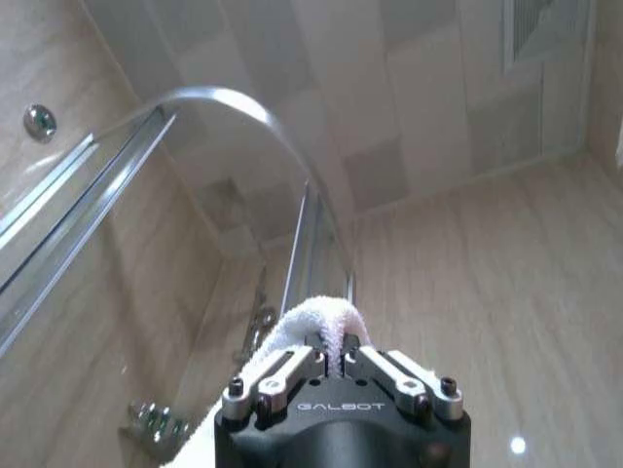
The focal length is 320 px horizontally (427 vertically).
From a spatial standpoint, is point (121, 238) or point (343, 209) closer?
point (121, 238)

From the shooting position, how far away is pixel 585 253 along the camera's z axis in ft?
3.822

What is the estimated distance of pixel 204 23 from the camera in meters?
1.394

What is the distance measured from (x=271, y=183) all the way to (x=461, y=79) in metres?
0.994

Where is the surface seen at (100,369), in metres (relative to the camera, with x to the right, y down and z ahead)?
(-0.815, 0.375, 1.215)

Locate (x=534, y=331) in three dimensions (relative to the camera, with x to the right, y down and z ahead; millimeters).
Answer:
(748, 237, 1067)

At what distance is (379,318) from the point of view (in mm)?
1341

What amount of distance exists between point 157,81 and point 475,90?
148.8 cm

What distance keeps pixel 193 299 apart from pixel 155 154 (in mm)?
600

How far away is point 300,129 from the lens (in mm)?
1579

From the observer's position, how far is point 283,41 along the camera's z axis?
1.393m

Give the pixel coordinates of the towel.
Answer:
(317,322)

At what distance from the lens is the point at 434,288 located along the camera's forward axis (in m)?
1.327

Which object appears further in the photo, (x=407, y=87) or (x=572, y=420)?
(x=407, y=87)

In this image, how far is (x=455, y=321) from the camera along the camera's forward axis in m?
1.203

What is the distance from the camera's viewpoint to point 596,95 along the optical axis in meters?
1.310

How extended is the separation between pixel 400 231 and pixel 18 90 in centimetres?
159.6

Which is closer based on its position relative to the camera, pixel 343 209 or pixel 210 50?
pixel 210 50
